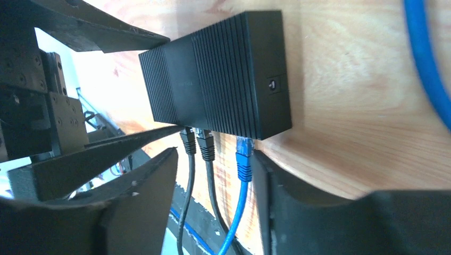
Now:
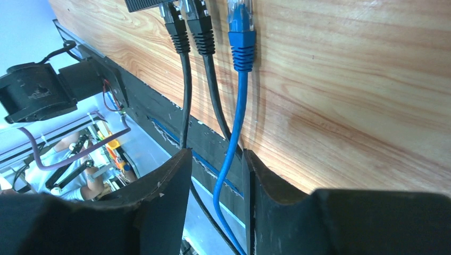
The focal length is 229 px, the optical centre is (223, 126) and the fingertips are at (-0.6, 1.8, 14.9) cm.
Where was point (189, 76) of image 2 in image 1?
[193, 170]
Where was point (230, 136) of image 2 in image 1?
[221, 219]
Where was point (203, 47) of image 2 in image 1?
[207, 156]
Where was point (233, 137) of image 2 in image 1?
[234, 223]
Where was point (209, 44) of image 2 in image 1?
[211, 154]
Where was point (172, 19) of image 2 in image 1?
[185, 132]
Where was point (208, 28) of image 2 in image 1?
[211, 144]
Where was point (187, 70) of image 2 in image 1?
[192, 166]
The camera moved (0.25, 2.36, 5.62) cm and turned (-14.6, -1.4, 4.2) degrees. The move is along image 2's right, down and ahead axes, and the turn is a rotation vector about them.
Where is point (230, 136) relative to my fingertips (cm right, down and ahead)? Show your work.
In image 1: (221, 219)
Lens distortion: small
Without the rotation = (221, 219) rotated by (14.6, 1.4, -4.2) degrees = (231, 156)
Parallax in y = 156 - 136 = 20 px
Pixels from centre = 156 - 126 = 30 px
Depth = (focal length * move down - pixels from centre * move ahead) / parallax = (229 * 2.36 - 30 * 5.62) / 20 = (540.44 - 168.6) / 20 = 371.84 / 20 = 18.6 cm
Right of the camera = (x - centre x) * depth / focal length = (230 - 223) * 18.6 / 229 = 0.6 cm
Down from the camera = (y - centre y) * depth / focal length = (136 - 126) * 18.6 / 229 = 0.8 cm
Offset = (right, down, depth) - fingertips = (0.6, 0.8, 18.6) - (-0.6, 1.8, 14.9) = (1.2, -1.0, 3.7) cm
Would the fingertips close on that exact spot? no
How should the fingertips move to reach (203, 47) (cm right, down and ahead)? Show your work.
In image 1: (207, 156)
Lens distortion: small
Without the rotation = (207, 156) rotated by (14.6, 1.4, -4.2) degrees = (213, 98)
Parallax in y = 98 - 47 = 51 px
Pixels from centre = 98 - 126 = -28 px
Depth = (focal length * move down - pixels from centre * move ahead) / parallax = (229 * 2.36 - (-28) * 5.62) / 51 = (540.44 - (-157.36)) / 51 = 697.8 / 51 = 13.7 cm
Right of the camera = (x - centre x) * depth / focal length = (203 - 223) * 13.7 / 229 = -1.2 cm
Down from the camera = (y - centre y) * depth / focal length = (47 - 126) * 13.7 / 229 = -4.7 cm
Offset = (right, down, depth) - fingertips = (-1.2, -4.7, 13.7) - (-0.6, 1.8, 14.9) = (-0.6, -6.5, -1.2) cm
Would the fingertips close on that exact spot? no
